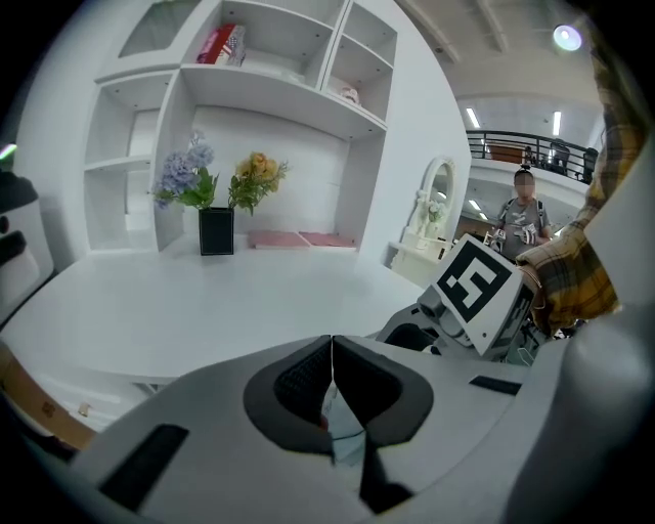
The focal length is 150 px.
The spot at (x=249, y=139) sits 46.8 centimetres from the camera.
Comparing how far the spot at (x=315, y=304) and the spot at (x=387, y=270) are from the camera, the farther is the spot at (x=387, y=270).
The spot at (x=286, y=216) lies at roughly 66.3 centimetres from the camera.
